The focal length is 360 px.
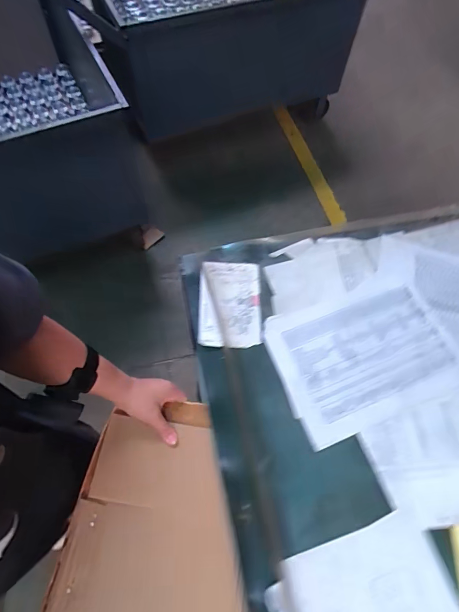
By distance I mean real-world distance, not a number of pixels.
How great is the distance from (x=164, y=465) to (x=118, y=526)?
0.319 feet

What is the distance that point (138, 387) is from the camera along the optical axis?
53.6 cm

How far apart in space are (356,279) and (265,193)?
3.753 ft

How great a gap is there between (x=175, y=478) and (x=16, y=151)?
4.236ft

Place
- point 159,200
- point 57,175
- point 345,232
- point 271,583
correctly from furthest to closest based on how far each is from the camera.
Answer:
point 159,200 > point 57,175 > point 345,232 > point 271,583

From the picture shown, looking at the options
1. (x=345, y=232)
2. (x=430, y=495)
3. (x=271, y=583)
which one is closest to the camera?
(x=271, y=583)

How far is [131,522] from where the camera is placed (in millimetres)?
509

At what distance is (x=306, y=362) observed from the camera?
58.0cm

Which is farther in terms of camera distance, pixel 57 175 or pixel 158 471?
pixel 57 175

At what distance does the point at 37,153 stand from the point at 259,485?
4.343ft

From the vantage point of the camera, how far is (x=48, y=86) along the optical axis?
5.669 ft

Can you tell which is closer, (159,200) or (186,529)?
(186,529)

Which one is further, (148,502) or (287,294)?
(287,294)

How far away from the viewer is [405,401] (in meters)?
0.56

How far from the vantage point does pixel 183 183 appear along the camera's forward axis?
148.0 centimetres

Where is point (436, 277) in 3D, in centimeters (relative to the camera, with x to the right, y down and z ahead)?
(38.5, -5.3, 66.9)

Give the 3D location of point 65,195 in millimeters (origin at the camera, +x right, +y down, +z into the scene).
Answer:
(-646, -438, 1420)

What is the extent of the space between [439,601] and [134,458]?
43.9cm

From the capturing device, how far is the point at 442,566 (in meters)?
0.47

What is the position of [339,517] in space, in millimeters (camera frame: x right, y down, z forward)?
(148, 285, 485)

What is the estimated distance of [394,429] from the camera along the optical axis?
1.769 feet

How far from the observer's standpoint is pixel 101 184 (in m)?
1.35

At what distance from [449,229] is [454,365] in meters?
0.28
